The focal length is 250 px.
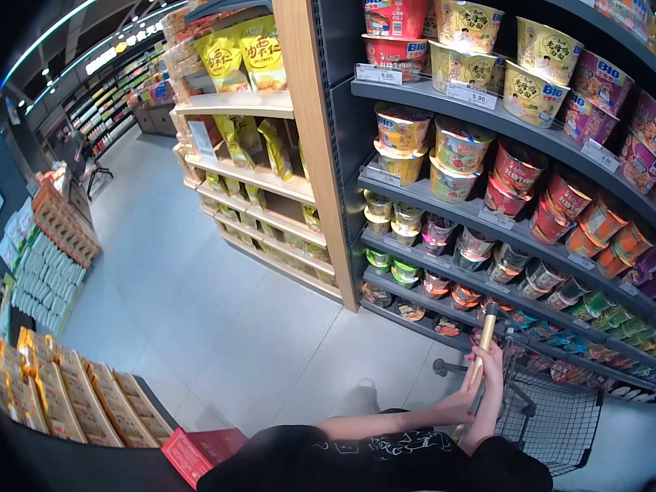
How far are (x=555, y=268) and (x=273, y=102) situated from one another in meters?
0.93

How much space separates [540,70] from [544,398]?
1.20 metres

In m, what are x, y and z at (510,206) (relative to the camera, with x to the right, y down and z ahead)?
(0.438, -0.097, 0.487)

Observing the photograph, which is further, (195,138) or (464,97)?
(195,138)

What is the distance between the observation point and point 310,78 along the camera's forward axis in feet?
1.39

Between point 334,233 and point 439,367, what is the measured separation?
0.88 m

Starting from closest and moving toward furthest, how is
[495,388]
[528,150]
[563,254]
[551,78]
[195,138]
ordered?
[551,78]
[495,388]
[528,150]
[563,254]
[195,138]

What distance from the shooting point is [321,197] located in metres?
0.73

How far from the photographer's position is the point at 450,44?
1.033ft

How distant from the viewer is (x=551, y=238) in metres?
0.46

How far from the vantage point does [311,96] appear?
1.504ft

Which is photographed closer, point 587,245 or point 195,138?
point 587,245

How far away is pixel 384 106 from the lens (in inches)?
21.31

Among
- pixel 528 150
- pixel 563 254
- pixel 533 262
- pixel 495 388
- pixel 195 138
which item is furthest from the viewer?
pixel 195 138

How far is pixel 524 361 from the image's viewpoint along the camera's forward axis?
0.95 m

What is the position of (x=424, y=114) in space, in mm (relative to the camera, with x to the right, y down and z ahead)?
(223, -316, 510)

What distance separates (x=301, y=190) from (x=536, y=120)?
70.9cm

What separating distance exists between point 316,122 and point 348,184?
251 millimetres

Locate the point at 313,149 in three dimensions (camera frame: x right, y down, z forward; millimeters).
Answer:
(-39, -236, 587)

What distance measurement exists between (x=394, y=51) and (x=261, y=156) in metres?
0.73

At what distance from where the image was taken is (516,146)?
42.0 cm

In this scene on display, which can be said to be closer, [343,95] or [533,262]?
[343,95]

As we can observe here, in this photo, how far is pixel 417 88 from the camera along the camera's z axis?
1.384ft
